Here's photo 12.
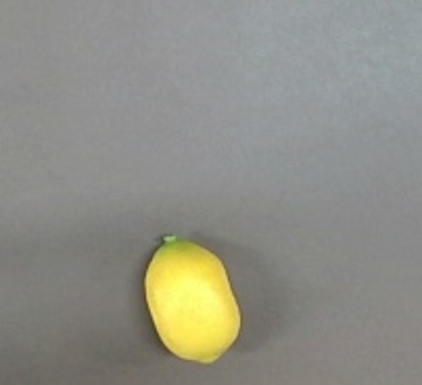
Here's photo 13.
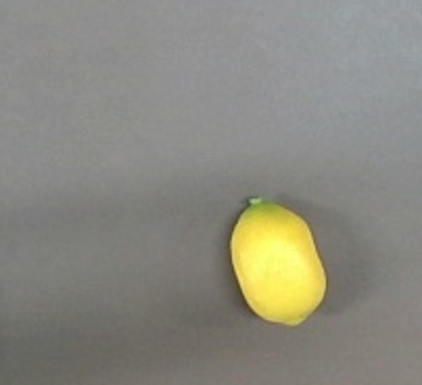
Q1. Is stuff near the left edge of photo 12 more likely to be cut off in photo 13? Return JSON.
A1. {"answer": "no"}

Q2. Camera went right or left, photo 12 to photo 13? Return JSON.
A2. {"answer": "left"}

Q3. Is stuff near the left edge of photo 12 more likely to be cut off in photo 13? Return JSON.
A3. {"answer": "no"}

